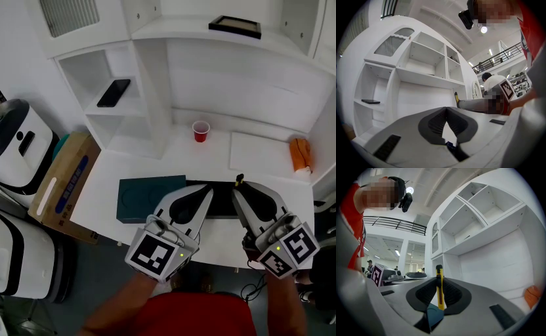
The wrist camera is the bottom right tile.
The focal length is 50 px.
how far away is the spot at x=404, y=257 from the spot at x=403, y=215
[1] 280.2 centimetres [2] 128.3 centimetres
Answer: 1
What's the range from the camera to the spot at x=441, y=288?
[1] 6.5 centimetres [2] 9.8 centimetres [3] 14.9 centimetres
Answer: 2
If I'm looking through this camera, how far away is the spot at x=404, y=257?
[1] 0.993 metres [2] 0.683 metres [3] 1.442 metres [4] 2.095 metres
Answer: 3
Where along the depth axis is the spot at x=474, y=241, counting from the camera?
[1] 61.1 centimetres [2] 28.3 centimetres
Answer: 2
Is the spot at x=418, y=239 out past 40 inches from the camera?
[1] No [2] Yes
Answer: 2
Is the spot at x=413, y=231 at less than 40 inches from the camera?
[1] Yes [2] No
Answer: 2
